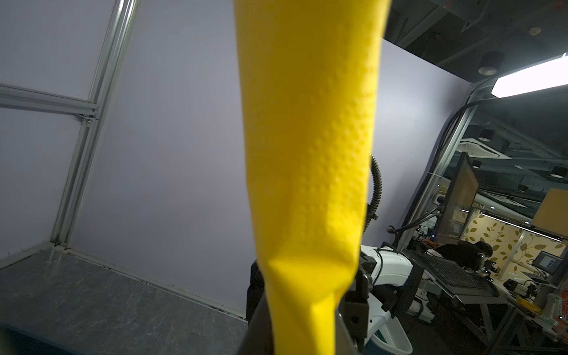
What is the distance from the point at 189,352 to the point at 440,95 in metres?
0.980

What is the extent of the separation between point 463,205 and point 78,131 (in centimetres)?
116.9

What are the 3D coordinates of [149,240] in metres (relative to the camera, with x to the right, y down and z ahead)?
(-0.432, 0.189, 0.686)

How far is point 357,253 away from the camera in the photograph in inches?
2.49

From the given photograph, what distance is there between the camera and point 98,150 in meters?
0.652

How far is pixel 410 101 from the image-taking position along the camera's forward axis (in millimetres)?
647

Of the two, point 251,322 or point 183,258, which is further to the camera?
point 183,258

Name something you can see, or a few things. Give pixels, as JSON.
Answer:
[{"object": "paper", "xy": [309, 156]}]

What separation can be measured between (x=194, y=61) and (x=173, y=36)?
0.085 m

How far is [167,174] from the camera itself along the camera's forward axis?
662 millimetres

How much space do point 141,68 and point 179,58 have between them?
4.44 inches

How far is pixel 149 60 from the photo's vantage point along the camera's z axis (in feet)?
2.041

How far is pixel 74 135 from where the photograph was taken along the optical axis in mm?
610

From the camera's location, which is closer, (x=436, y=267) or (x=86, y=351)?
(x=86, y=351)

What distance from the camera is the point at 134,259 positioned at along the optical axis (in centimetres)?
69.3

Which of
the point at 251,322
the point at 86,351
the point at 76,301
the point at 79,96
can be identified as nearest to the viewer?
the point at 251,322

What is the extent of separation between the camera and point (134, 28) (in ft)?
2.005

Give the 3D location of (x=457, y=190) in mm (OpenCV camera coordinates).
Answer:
(472, 34, 547)
